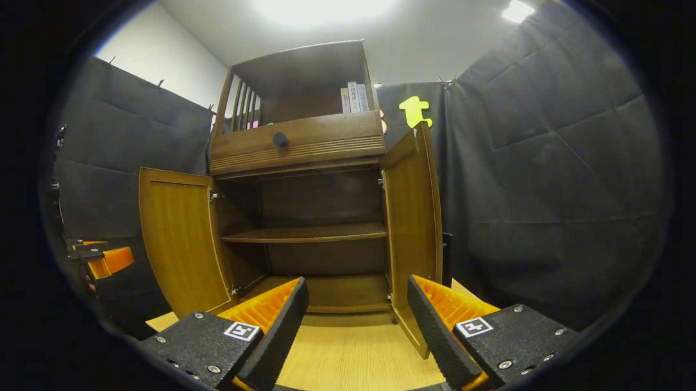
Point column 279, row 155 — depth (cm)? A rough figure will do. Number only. 56
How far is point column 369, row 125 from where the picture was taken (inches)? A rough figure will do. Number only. 22
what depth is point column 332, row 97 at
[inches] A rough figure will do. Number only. 36
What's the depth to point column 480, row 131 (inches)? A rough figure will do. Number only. 33
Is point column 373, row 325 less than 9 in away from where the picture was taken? No.
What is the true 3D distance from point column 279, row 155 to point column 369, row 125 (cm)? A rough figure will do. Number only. 27
